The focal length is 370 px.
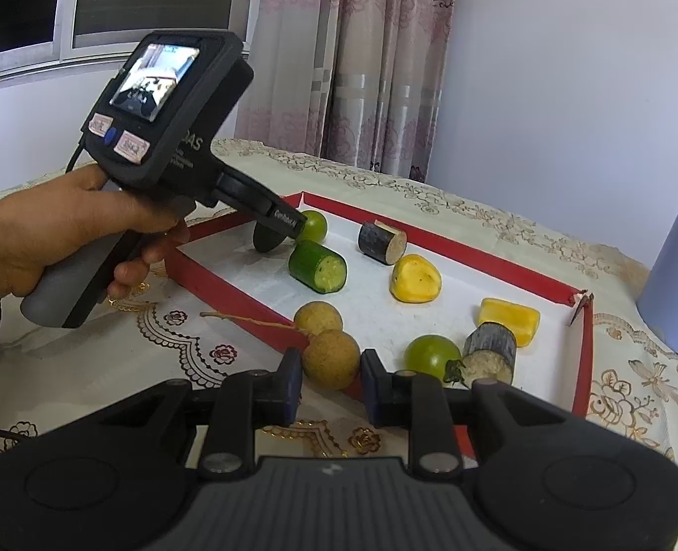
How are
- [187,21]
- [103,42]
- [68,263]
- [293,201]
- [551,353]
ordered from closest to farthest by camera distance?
[68,263] < [551,353] < [293,201] < [103,42] < [187,21]

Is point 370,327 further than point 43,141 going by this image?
No

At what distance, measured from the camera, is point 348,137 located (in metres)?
0.952

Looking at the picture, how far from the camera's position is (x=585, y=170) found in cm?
84.8

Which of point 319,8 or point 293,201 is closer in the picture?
point 293,201

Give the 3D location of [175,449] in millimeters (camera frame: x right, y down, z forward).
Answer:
(-35, 38, 68)

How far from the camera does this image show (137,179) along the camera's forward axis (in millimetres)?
145

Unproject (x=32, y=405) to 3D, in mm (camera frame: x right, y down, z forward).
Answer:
(-178, 78, 149)

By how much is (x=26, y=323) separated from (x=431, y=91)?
1.305 metres

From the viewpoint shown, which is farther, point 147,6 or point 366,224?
point 147,6

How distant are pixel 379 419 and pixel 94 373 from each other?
0.187 meters

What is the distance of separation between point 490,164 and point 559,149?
263 millimetres

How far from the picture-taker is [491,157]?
3.627 ft

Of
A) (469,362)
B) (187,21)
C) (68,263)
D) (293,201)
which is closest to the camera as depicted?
(68,263)

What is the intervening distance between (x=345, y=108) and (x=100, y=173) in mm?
861

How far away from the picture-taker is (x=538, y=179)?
3.233ft

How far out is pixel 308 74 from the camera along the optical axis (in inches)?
33.85

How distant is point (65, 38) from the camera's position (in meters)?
0.628

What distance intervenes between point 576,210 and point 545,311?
0.827 meters

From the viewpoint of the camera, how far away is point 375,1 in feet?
2.530

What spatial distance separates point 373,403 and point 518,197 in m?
1.146

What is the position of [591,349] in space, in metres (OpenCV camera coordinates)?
(0.170, 0.051, 0.203)

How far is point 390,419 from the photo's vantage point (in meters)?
0.095
